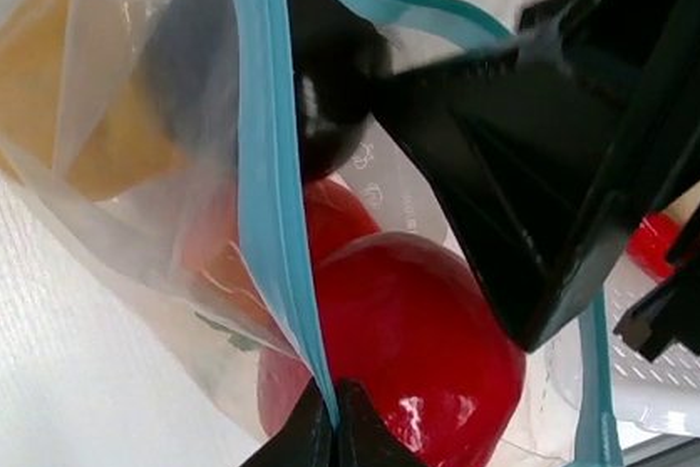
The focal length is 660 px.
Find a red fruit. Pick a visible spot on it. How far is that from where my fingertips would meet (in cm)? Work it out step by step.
Where the fingertips would meet: pixel (340, 393), depth: about 14.9 cm
Red fruit: pixel (407, 323), depth: about 14.9 cm
Ahead = object depth - fingertip depth = 14.9 - 14.9 = 0.0 cm
Right of the fingertips: about 1.5 cm
Down from the fingertips: about -1.6 cm
Distance = sqrt(ahead^2 + right^2 + down^2) = sqrt(0.0^2 + 1.5^2 + (-1.6)^2) = 2.2 cm
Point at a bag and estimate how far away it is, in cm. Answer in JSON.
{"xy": [154, 102], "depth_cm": 24.0}
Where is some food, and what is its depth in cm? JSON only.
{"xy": [14, 84], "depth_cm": 22.9}
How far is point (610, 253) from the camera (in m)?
0.127
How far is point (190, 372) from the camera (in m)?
0.297
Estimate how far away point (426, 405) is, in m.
0.146
